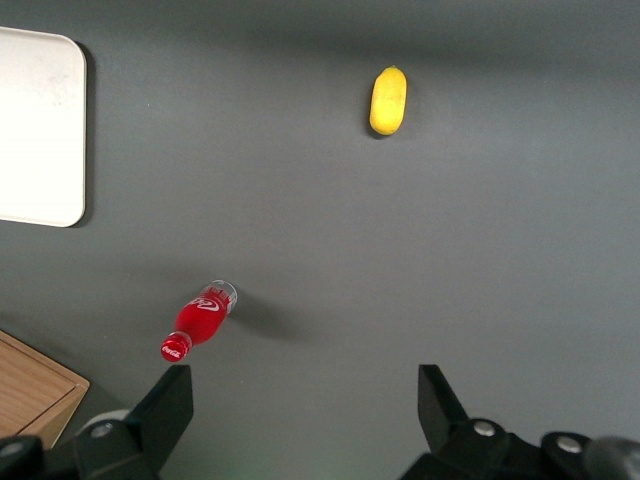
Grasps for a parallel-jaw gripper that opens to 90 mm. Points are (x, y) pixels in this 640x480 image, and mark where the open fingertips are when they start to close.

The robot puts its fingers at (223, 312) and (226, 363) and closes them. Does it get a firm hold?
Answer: No

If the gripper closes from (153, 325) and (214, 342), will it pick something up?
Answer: Yes

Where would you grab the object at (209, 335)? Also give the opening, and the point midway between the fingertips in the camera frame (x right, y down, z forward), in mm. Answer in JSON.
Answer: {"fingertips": [[174, 308], [199, 365]], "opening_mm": 75, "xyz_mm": [-161, 114, 450]}

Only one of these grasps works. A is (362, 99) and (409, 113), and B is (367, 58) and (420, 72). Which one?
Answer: A

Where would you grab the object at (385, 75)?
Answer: [[363, 99], [409, 105]]

